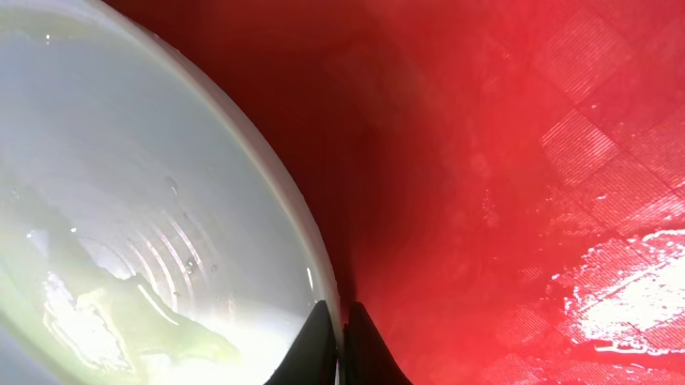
The tray seen at <627, 314>: how do the jaws need to move on all three axes to get there (mm)? No need to be exact.
Answer: Right 66 mm, up 13 mm, back 12 mm.
